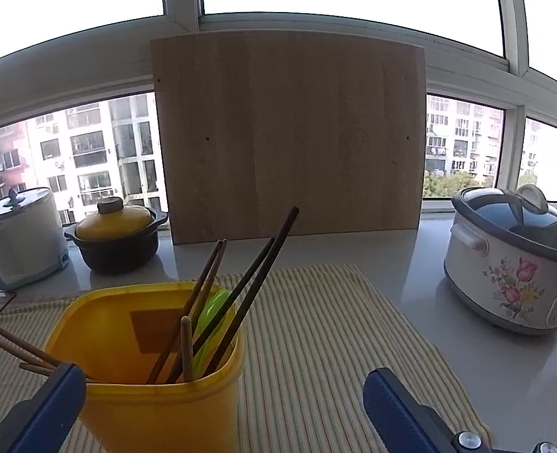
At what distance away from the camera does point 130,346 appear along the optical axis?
0.909 ft

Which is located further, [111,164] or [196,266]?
[111,164]

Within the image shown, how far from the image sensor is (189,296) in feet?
0.868

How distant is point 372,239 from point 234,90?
40.6cm

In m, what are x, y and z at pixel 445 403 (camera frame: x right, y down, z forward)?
(0.199, 0.188, 0.310)

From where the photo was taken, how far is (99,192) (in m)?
0.701

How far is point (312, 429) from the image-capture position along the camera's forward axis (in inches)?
11.27

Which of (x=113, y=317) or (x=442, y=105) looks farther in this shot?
(x=442, y=105)

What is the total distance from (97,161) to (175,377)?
0.609 m

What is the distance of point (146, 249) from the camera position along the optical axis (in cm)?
56.7

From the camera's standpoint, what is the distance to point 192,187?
0.633 m

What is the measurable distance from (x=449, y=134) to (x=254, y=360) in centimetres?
79.2

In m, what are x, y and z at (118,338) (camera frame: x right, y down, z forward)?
(-0.144, 0.101, 0.270)

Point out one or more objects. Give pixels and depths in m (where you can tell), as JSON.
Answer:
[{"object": "floral slow cooker", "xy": [514, 265]}, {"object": "yellow plastic tub", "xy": [165, 412], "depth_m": 0.175}, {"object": "green plastic utensil", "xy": [205, 313], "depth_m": 0.255}, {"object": "striped cloth", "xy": [329, 434], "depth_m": 0.281}]

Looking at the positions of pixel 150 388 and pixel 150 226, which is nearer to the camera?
pixel 150 388

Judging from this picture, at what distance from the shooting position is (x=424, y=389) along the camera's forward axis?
33.2 centimetres

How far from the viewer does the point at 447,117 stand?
799 mm

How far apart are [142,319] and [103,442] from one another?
0.116m
